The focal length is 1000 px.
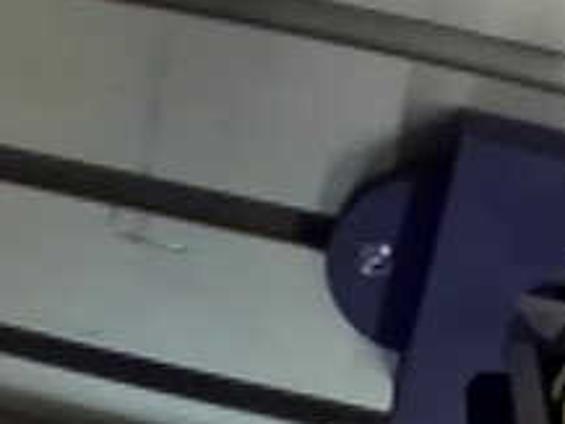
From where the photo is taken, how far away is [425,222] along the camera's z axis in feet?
0.715

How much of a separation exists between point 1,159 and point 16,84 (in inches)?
0.94

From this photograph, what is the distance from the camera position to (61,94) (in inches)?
9.26

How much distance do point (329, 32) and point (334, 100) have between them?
1.6 centimetres

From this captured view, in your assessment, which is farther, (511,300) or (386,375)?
(386,375)

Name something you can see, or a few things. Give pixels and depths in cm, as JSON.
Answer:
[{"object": "housing", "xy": [472, 269], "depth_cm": 20.8}, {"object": "table", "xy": [68, 71], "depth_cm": 23.3}]

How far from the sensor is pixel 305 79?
22.4 cm

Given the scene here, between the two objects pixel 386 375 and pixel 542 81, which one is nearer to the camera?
pixel 542 81

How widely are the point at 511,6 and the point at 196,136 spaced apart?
0.078m

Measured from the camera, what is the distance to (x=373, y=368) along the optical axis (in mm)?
248

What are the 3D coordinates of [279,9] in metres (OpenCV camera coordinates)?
(-0.001, -0.046, 0.227)

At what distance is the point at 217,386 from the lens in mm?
263

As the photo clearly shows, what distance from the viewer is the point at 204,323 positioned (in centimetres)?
25.2

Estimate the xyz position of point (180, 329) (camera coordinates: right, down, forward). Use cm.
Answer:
(-2.6, 2.9, 25.3)

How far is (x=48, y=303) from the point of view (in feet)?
0.843

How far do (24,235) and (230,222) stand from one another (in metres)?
0.054

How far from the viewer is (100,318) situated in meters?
0.256
